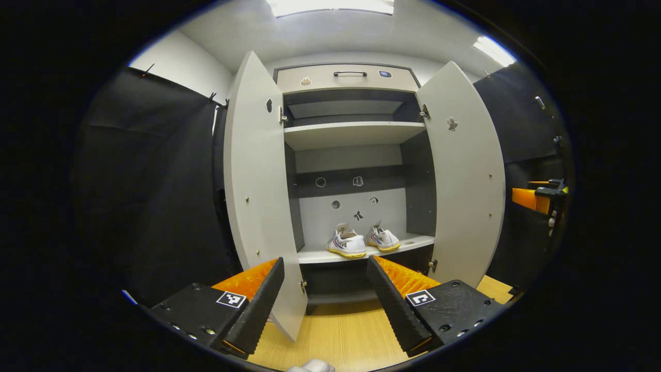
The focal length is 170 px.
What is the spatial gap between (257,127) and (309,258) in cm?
43.1

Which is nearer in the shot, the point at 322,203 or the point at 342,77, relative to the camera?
the point at 342,77

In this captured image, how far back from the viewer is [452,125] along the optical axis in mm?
323

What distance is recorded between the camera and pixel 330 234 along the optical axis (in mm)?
710

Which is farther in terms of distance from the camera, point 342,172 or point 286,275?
point 342,172

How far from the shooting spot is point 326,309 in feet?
1.576

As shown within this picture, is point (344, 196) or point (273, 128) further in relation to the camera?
point (344, 196)

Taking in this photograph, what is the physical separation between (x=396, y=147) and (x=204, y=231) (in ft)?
3.729

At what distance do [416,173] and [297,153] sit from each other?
0.510 meters

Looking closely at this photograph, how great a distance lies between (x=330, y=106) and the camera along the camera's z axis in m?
0.579

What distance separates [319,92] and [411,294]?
0.581m

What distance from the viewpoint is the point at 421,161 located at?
1.768 feet

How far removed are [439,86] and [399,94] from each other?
6.98 inches

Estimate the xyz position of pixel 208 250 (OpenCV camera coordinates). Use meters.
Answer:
(-0.694, 0.409, 0.691)

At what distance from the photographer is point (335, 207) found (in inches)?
27.93

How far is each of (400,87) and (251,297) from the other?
2.183 feet

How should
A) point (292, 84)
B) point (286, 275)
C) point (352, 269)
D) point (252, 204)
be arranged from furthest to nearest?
point (352, 269) > point (292, 84) > point (286, 275) > point (252, 204)

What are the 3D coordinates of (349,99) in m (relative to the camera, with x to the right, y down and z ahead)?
(0.075, -0.369, 0.524)

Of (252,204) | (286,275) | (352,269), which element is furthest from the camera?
(352,269)

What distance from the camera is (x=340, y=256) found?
46.8 cm

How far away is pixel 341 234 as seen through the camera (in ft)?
1.701

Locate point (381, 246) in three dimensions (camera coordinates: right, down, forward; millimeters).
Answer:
(148, 189, 425)

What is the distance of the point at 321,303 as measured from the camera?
0.421 metres
